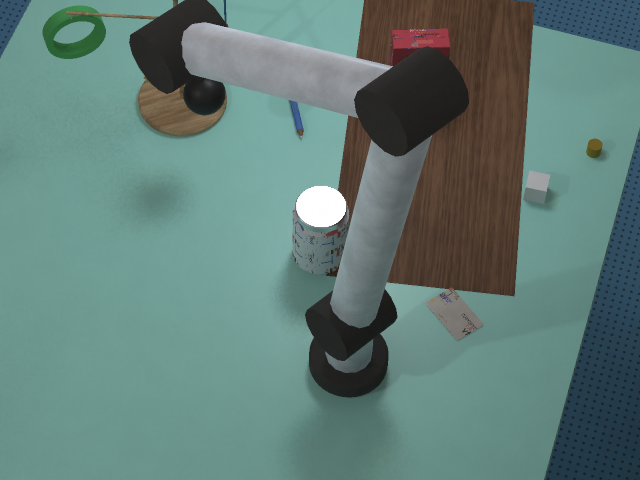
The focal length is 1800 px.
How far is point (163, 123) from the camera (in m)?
3.076
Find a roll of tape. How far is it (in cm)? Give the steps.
Pixel: (79, 46)
Opposite edges: (46, 42), (102, 21)
Span in pixels = sqrt((102 - 46)^2 + (42 - 21)^2) = 60 px
Real span: about 9.5 cm
Distance = focal length * real span / span in pixels = 1800 * 9.5 / 60 = 285.0 cm
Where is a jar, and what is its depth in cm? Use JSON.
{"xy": [319, 229], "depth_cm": 281.9}
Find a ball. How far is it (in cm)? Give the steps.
Pixel: (204, 95)
Opposite edges: (183, 91), (223, 101)
Span in pixels = sqrt((223 - 183)^2 + (101 - 91)^2) = 41 px
Real span: about 6.5 cm
Distance = focal length * real span / span in pixels = 1800 * 6.5 / 41 = 285.4 cm
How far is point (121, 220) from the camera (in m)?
2.980
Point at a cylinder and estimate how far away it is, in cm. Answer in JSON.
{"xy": [594, 148], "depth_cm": 305.2}
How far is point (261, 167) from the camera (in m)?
3.045
